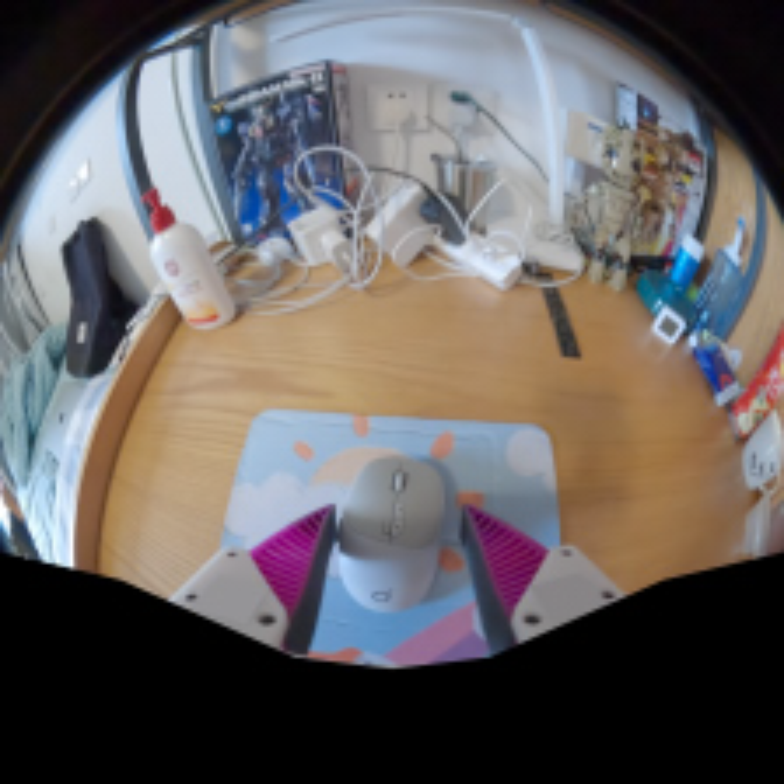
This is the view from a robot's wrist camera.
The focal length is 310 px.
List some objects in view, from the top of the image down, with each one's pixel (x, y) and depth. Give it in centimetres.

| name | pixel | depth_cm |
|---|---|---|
| metal cup | [463, 180] | 31.2 |
| white power adapter | [400, 232] | 32.4 |
| white power adapter | [320, 239] | 35.7 |
| white lotion bottle | [180, 253] | 24.0 |
| white power strip | [498, 267] | 31.0 |
| black ruler | [565, 337] | 29.4 |
| blue mouse pad | [292, 463] | 23.5 |

